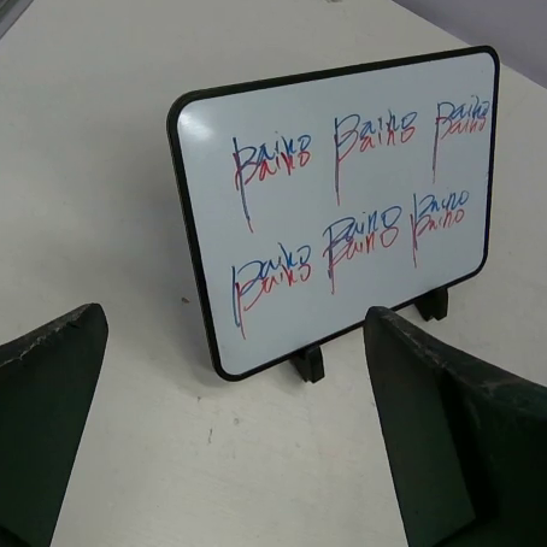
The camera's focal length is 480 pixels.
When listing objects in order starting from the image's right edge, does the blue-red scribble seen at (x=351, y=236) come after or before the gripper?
before

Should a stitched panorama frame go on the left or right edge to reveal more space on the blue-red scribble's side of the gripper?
right

